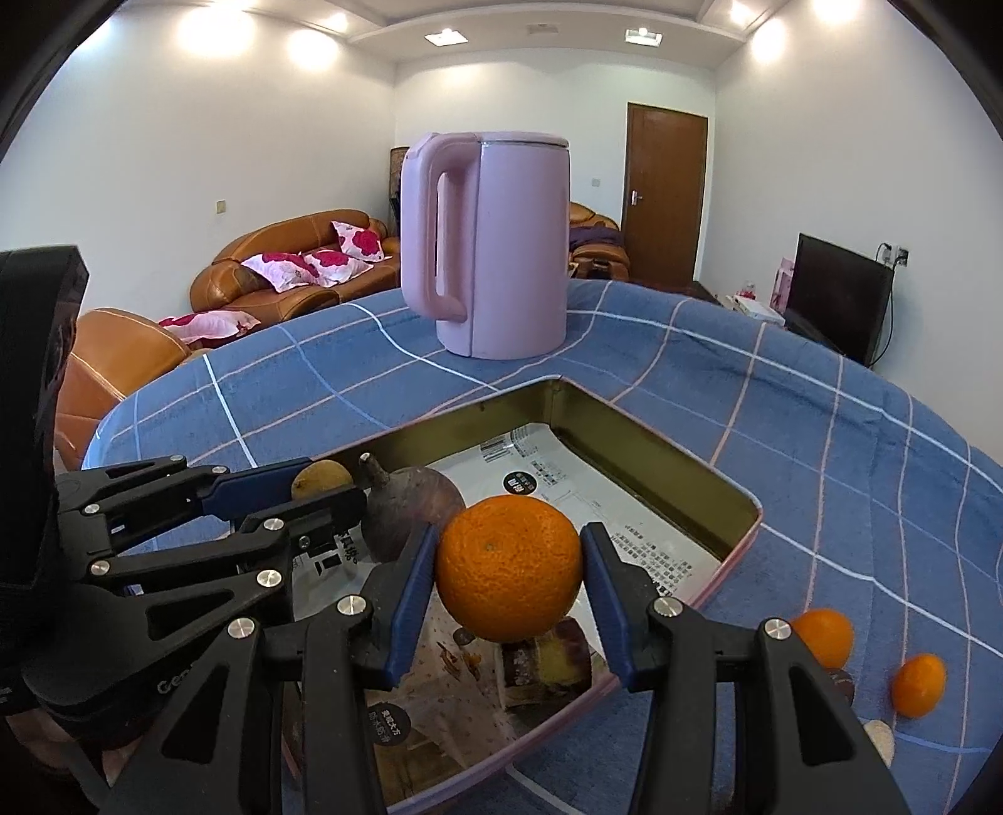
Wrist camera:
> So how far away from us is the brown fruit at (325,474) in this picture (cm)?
14.3 centimeters
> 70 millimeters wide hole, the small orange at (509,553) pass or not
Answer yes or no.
yes
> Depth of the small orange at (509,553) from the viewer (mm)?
101 millimeters
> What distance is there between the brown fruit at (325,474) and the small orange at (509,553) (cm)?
8.7 centimeters
